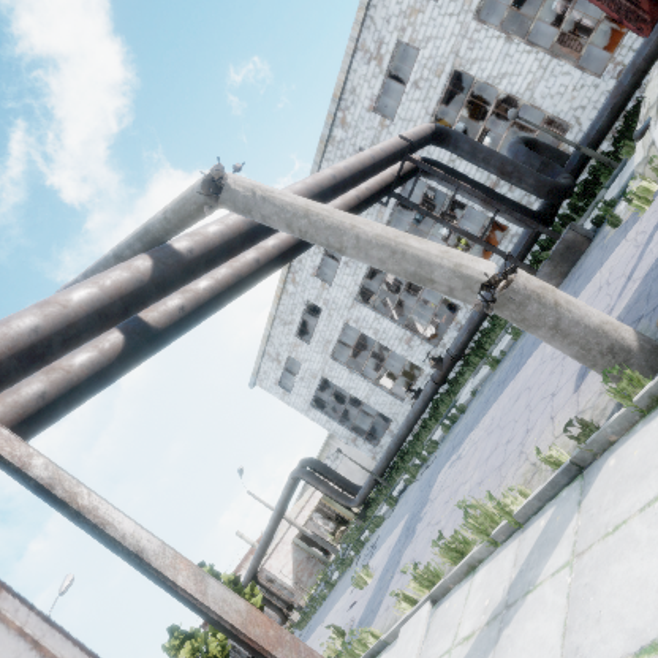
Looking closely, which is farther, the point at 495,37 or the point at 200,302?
the point at 495,37

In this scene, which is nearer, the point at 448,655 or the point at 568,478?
the point at 568,478

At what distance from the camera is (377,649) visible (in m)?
7.47

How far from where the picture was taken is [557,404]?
638 cm

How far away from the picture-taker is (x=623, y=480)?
361 cm

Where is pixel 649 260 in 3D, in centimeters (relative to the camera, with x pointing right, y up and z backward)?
(404, 85, -631)

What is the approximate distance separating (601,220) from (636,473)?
369 inches

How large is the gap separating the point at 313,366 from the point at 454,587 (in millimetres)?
25452

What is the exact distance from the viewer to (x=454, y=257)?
185 inches

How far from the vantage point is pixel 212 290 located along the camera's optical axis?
25.2ft

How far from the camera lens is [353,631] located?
7.92m

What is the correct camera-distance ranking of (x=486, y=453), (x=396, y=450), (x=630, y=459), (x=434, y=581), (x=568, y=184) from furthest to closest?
(x=396, y=450), (x=568, y=184), (x=486, y=453), (x=434, y=581), (x=630, y=459)

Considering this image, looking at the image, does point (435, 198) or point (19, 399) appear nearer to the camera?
point (19, 399)

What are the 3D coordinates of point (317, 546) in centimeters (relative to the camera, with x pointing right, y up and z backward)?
(-141, -2674, -6051)

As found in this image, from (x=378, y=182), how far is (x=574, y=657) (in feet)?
36.9

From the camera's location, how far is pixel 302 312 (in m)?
29.7

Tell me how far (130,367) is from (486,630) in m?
4.95

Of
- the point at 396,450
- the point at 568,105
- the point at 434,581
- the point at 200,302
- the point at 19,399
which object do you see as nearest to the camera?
the point at 19,399

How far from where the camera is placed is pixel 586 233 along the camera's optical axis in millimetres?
11440

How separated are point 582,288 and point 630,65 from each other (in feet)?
29.9

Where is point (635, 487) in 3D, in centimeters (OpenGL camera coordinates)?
(214, -111, -340)

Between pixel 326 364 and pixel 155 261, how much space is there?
24.8 meters

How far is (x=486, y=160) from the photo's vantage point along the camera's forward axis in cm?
1441
